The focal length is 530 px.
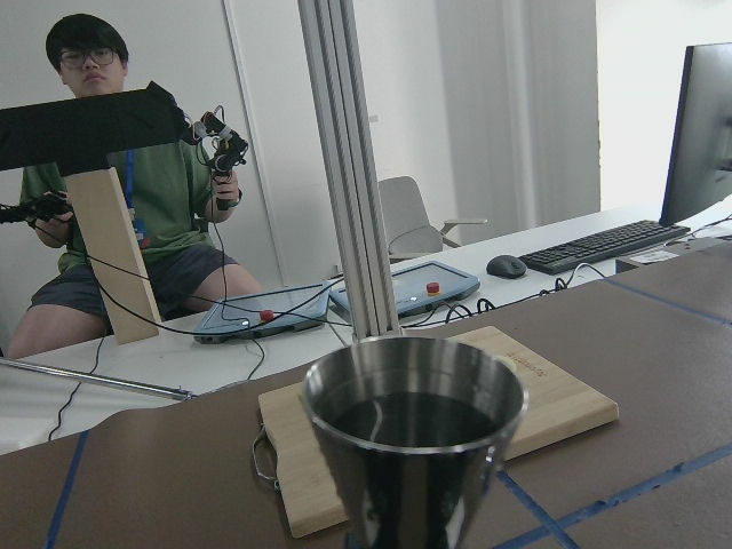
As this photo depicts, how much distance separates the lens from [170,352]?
1.15 metres

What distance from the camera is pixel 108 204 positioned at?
117.2cm

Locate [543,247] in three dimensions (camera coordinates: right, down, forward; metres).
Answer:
(0.480, -0.081, 1.442)

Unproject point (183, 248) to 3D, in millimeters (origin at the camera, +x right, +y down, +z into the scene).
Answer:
(-551, -87, 1600)

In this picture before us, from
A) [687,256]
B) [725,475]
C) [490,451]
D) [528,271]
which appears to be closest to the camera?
[490,451]

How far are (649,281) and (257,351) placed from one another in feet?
2.37

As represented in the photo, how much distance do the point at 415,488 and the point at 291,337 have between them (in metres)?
0.96

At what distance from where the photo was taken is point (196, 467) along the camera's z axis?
560 mm

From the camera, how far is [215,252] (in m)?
1.58

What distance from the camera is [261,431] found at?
0.59 meters

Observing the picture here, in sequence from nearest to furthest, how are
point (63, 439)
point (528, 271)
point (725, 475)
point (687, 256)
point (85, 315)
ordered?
point (725, 475)
point (63, 439)
point (687, 256)
point (528, 271)
point (85, 315)

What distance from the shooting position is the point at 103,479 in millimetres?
565

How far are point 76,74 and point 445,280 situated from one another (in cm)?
122.3

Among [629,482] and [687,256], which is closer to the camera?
[629,482]

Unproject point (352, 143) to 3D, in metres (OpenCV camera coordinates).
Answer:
(-0.017, -0.169, 0.670)

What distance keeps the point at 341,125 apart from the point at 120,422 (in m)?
0.47

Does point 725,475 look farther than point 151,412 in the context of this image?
No

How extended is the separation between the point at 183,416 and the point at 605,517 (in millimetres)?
485

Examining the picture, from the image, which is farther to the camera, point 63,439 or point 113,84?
point 113,84

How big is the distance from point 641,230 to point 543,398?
1.02 m

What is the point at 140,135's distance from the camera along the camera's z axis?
1.16 meters

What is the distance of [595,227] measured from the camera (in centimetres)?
157.2

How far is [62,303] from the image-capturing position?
1.40 meters
